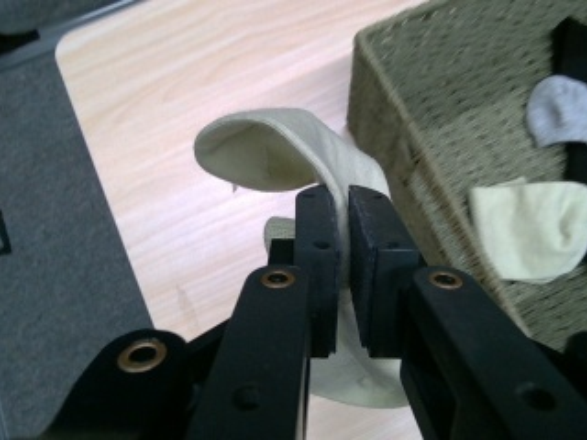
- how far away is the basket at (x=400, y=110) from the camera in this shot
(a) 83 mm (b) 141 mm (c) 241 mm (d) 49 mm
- (c) 241 mm
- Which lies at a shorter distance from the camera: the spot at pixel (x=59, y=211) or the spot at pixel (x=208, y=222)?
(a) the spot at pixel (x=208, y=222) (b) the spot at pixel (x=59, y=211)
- (a) the spot at pixel (x=208, y=222)
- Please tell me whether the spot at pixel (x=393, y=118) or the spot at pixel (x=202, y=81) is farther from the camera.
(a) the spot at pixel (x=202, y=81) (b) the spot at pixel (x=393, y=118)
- (a) the spot at pixel (x=202, y=81)
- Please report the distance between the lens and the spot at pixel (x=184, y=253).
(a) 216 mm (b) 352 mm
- (b) 352 mm
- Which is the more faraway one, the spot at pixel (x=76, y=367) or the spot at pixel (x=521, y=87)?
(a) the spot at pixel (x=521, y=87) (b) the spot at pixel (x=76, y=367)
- (b) the spot at pixel (x=76, y=367)
